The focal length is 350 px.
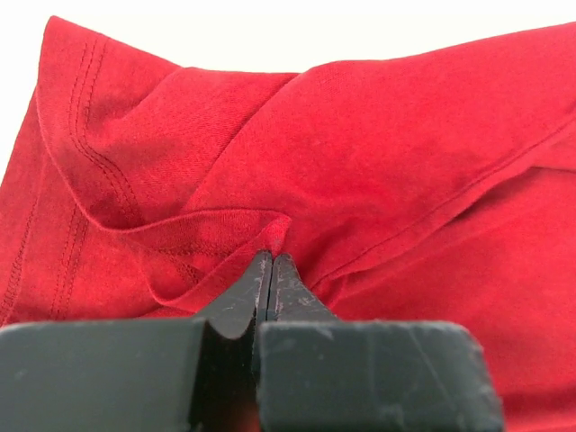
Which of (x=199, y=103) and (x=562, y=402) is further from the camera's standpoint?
(x=562, y=402)

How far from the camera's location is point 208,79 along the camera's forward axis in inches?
5.97

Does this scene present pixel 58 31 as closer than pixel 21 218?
Yes

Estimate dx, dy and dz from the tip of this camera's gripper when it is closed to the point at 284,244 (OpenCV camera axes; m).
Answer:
(0.003, -0.005, 0.015)

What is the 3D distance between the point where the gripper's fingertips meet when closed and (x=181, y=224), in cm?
4.8

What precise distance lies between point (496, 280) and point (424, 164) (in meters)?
0.083

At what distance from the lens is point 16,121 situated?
0.525 ft

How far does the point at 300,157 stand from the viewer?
154mm

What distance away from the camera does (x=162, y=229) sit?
6.37 inches

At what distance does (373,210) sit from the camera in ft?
0.547

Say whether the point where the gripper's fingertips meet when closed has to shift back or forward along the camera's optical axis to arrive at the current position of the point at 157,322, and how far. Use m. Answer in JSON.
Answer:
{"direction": "back", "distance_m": 0.115}

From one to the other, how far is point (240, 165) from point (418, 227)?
0.089 metres

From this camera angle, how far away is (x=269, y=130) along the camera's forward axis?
0.492 feet

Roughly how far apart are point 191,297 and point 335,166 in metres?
0.091

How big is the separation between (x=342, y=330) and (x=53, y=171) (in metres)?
0.181

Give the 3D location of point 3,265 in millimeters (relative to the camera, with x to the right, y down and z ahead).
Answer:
(-144, 23, 175)

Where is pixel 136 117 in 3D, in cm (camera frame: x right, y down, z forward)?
(-6.6, -4.4, 14.9)

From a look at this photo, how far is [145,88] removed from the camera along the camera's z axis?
0.508ft

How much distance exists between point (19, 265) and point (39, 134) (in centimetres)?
6.7

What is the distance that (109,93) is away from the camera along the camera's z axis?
0.497 feet

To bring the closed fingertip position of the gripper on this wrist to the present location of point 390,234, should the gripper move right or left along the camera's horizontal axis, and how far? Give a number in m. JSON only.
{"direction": "right", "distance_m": 0.053}

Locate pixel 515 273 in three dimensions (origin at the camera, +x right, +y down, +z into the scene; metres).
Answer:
(0.124, 0.029, 0.193)

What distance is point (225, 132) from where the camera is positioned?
0.500 ft

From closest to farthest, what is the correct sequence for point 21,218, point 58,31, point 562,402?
point 58,31, point 21,218, point 562,402

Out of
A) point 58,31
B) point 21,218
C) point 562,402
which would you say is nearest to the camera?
point 58,31

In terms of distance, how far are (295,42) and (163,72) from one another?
6.1 cm
